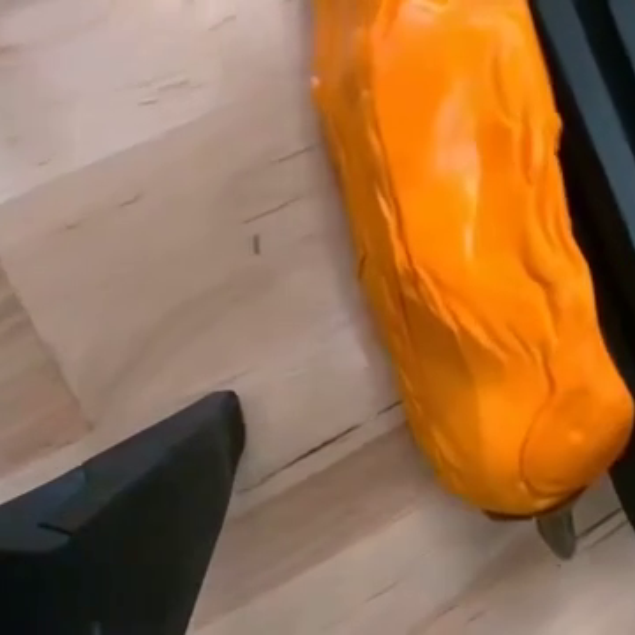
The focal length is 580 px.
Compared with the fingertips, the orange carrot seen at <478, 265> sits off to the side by 0.6 centimeters to the right.
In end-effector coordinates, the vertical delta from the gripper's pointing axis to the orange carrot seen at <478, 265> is 3.2 centimeters up.
